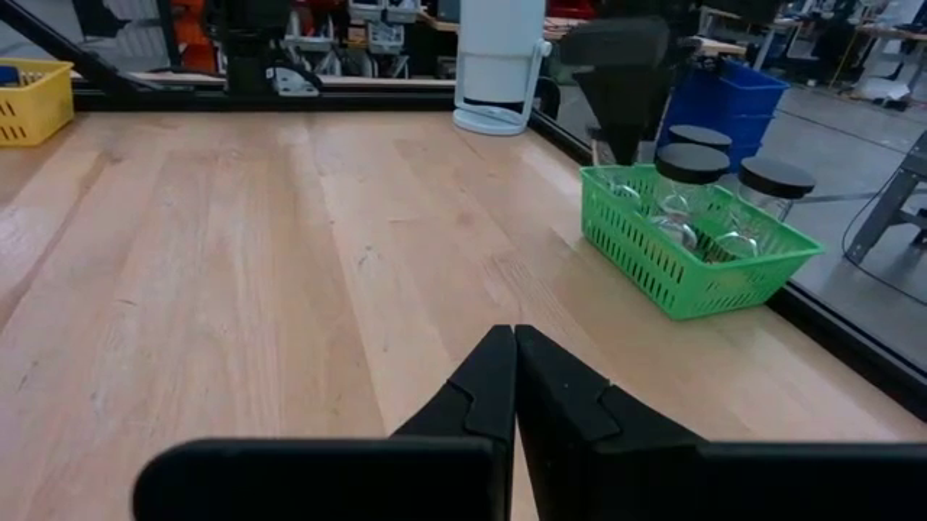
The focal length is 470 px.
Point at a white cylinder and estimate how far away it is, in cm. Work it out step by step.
Position in the image: (500, 22)
Edges: (458, 51), (533, 51)
Apparent size = 533 - 458 = 75 px
Actual size ≈ 9.5 cm
Distance = focal length · actual size / apparent size = 470 · 9.5 / 75 = 59.5 cm
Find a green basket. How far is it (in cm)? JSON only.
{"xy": [697, 287], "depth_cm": 30.3}
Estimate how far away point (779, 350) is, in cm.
31.2
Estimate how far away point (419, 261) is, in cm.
35.8
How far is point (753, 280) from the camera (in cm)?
31.9
